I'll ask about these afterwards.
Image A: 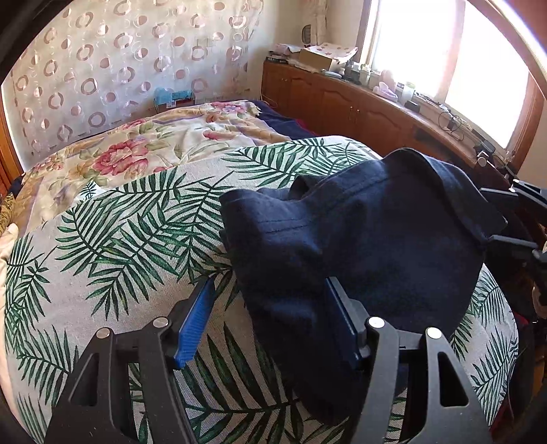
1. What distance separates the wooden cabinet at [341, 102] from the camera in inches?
approximately 45.9 inches
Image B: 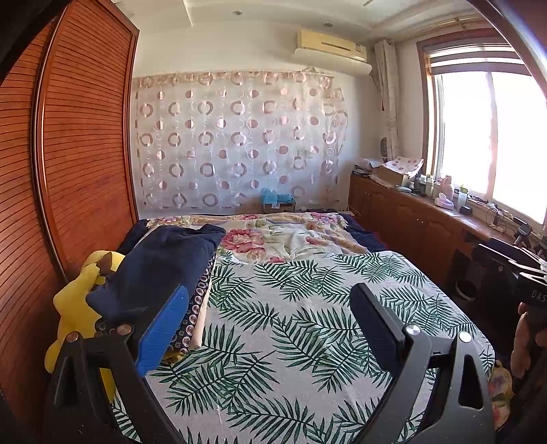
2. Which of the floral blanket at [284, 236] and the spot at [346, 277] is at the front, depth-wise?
the spot at [346, 277]
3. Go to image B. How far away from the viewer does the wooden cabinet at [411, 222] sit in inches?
approximately 55.8 inches
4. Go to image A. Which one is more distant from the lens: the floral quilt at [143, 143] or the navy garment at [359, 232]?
the floral quilt
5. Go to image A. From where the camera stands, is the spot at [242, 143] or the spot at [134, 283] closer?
the spot at [134, 283]
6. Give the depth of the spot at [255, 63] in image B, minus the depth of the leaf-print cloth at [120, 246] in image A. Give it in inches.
58.0 inches
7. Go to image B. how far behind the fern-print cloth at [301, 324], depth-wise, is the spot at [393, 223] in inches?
approximately 50.9 inches
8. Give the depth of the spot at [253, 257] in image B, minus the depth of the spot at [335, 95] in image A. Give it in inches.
-6.6 inches
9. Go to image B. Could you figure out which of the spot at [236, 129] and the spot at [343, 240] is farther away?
the spot at [236, 129]
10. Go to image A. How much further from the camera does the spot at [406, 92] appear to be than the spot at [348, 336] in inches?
approximately 36.0 inches
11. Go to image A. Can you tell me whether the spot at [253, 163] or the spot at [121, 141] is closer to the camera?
the spot at [253, 163]
